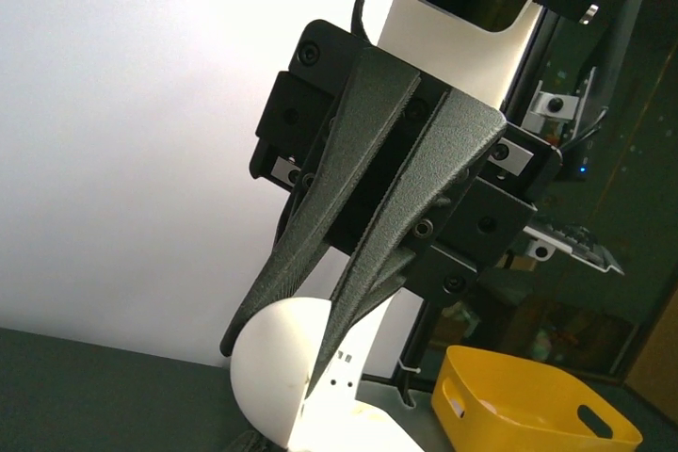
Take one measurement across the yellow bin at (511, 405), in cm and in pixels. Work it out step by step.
True size ≈ 33.0 cm
Edges: (432, 398), (603, 398)
Size in pixels = 603 − 432 = 171 px
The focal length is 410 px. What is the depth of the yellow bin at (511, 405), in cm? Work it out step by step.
Distance = focal length × true size ÷ size in pixels = 410 × 33.0 ÷ 171 = 79.1 cm
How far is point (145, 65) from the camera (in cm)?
57.0
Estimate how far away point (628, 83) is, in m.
2.572
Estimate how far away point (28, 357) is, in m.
0.579
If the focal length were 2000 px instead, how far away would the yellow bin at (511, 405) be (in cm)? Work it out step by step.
Distance = focal length × true size ÷ size in pixels = 2000 × 33.0 ÷ 171 = 386.0 cm
